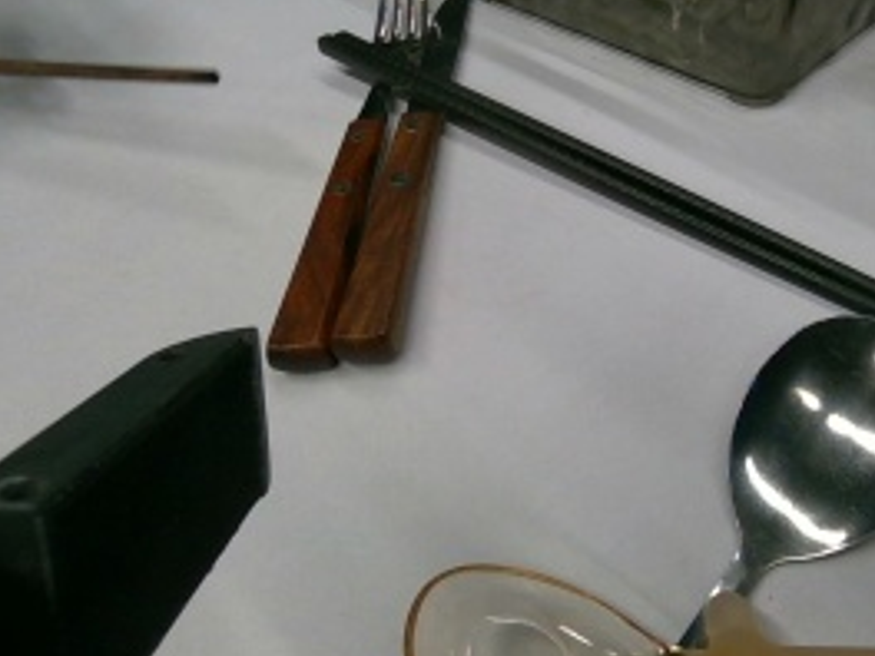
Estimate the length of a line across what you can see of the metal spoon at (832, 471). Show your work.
Physical size ≈ 4.6 cm
Opposite edges: (821, 556), (853, 319)
Size in the image = √((853 - 821)² + (556 - 319)²) = 239 px
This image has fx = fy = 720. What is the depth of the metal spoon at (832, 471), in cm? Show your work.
Distance = focal length · physical size / size in the image = 720 · 4.6 / 239 = 13.9 cm
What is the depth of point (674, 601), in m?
0.133
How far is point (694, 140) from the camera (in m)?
0.221
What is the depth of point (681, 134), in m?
0.224
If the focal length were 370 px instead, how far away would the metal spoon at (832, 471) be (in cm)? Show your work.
Distance = focal length · physical size / size in the image = 370 · 4.6 / 239 = 7.1 cm
